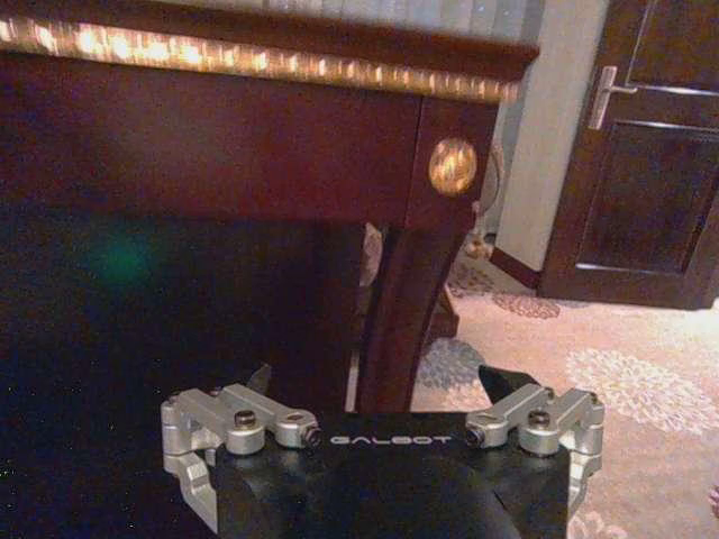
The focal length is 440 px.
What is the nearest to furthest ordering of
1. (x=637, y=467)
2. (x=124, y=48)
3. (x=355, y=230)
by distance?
(x=124, y=48), (x=355, y=230), (x=637, y=467)

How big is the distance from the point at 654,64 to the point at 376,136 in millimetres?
1968

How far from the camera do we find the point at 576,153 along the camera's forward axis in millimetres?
1903

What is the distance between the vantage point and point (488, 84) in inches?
13.91

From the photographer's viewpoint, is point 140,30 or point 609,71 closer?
point 140,30

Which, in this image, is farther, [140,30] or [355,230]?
[355,230]

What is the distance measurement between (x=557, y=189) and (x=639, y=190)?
0.332 m

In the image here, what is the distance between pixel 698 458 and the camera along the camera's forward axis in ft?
3.641

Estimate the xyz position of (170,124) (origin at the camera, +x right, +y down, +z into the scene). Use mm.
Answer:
(-134, -107, 316)

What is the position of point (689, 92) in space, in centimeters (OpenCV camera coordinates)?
(136.6, -73.6, 178.0)

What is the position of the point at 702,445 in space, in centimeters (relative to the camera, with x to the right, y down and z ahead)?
(92.4, 46.1, 115.8)

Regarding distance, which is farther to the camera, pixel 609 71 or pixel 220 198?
pixel 609 71

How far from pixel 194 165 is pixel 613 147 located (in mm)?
2001

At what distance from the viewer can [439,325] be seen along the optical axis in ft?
4.543

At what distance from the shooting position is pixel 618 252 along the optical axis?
6.576ft

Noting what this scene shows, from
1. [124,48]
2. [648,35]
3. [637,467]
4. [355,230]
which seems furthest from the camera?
[648,35]

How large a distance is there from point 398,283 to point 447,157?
14.0cm

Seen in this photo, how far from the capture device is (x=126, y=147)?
0.313 meters

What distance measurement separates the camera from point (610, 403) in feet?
4.209

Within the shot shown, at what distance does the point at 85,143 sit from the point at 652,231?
227.0 cm

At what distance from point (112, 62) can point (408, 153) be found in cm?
22.4

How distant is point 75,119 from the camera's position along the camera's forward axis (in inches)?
11.96

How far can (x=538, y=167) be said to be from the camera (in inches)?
85.60
